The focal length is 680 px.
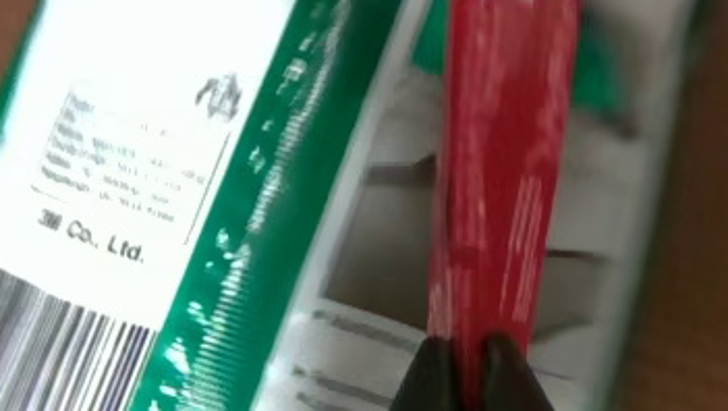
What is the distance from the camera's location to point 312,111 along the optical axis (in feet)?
0.43

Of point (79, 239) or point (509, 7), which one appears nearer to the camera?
point (509, 7)

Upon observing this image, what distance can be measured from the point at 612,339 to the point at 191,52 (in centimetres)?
9.8

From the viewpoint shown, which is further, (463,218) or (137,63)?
(137,63)

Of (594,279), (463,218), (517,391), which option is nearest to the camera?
(517,391)

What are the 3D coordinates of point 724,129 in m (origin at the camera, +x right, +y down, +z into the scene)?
(0.079, -0.016, 0.138)

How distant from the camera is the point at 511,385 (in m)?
0.08

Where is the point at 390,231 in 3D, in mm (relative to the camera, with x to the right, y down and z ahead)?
(5, 5, 128)

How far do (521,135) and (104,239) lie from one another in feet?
0.26

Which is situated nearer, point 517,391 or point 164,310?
point 517,391

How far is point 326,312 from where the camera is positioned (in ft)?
0.42

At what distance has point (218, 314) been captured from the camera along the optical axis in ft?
0.42

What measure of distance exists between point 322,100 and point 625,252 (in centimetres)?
6.6

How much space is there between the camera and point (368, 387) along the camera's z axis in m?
0.13

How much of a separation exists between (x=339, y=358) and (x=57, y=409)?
50 millimetres

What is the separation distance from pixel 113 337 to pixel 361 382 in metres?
0.04

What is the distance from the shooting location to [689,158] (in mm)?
138

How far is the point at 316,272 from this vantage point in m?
0.13

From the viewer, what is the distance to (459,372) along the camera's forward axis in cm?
8.8

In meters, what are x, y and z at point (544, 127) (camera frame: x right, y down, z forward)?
(0.030, -0.013, 0.108)

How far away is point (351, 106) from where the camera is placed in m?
0.13

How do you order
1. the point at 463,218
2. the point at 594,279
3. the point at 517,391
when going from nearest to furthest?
the point at 517,391, the point at 463,218, the point at 594,279

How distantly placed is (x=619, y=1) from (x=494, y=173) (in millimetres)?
55
